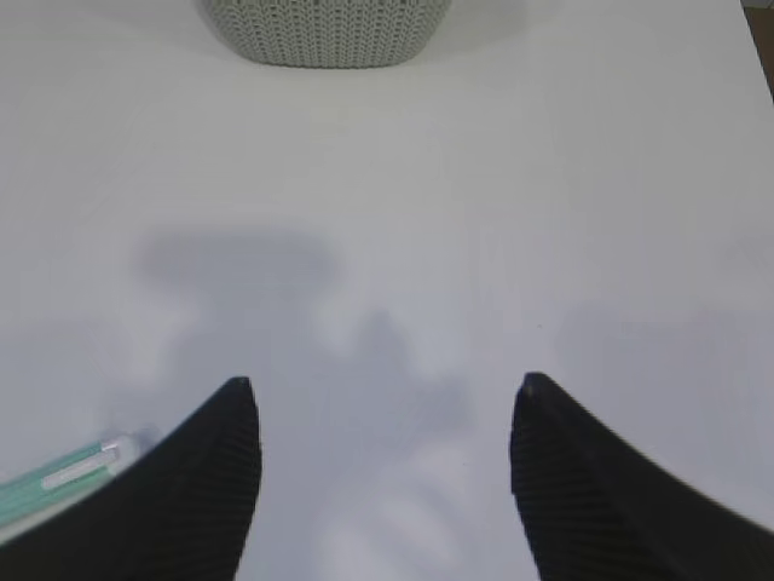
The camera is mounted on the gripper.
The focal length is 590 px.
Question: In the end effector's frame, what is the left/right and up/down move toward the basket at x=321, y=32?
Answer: 3 centimetres left and 6 centimetres up

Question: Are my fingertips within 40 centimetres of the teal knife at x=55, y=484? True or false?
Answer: True

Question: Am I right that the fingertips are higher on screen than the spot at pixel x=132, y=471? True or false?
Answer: True

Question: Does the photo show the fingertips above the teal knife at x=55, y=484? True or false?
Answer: True

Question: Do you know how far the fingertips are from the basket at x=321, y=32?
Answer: Approx. 24 centimetres

